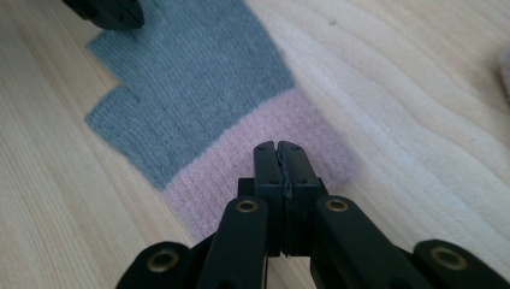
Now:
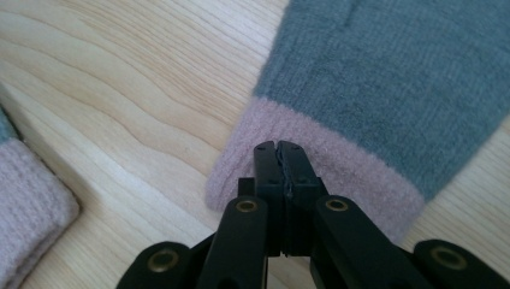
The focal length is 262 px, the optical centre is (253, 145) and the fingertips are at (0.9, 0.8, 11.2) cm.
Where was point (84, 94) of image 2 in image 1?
[358, 61]
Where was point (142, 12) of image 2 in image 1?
out of view
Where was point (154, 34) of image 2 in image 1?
[443, 18]
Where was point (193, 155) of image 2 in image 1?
[479, 148]
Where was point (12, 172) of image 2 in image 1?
[307, 118]
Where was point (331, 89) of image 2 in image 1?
out of view
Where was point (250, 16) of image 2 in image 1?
out of view
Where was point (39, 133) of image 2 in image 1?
[303, 87]
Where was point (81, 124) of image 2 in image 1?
[352, 90]
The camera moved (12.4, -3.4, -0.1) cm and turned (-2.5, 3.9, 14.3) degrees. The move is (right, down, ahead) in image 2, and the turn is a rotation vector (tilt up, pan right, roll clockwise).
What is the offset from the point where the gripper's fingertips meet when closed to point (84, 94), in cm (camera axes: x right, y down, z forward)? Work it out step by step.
Match in image 1: (358, 61)
Lens distortion: small
Corrected for the turn = (358, 61) rotated by (2.5, -3.9, -14.3) degrees = (315, 29)
Parallax in x = 315 - 84 = 231 px
Pixels from centre = 315 - 253 = 62 px
Depth = (focal length × move right - pixels from centre × move ahead) / parallax = (262 × 12.4 - 62 × (-0.1)) / 231 = (3248.8 - (-6.2)) / 231 = 3255 / 231 = 14.1 cm
Right of the camera = (x - centre x) × depth / focal length = (84 - 253) × 14.1 / 262 = -9.1 cm
Down from the camera = (y - centre y) × depth / focal length = (94 - 145) × 14.1 / 262 = -2.7 cm
From the fingertips = (right, down, depth) - fingertips = (-9.1, -2.7, 14.1) - (0.9, 0.8, 11.2) = (-10.0, -3.5, 2.9) cm
Is that point where the fingertips would close? no
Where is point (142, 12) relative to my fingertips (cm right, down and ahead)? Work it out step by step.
Match in image 1: out of view, so can't triangulate
Depth ≈ 14.3 cm
Right of the camera = (x - centre x) × depth / focal length = (142 - 253) × 14.3 / 262 = -6.1 cm
Down from the camera = (y - centre y) × depth / focal length = (12 - 145) × 14.3 / 262 = -7.3 cm
From the fingertips = (right, down, depth) - fingertips = (-6.1, -7.3, 14.3) - (0.9, 0.8, 11.2) = (-7.0, -8.1, 3.1) cm
Is that point where the fingertips would close? no
